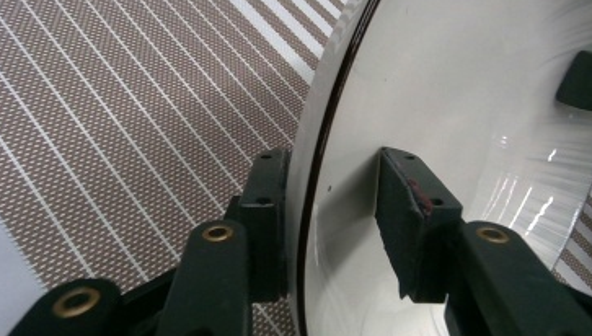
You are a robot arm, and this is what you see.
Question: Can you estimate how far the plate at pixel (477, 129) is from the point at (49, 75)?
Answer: 18.8 cm

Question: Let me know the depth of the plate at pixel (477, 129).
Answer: 15.6 cm

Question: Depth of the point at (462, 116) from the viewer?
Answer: 14.7 cm

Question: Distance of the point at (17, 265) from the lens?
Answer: 11.6 cm

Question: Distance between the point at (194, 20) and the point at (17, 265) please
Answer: 14.5 cm

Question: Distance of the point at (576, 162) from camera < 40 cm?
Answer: yes

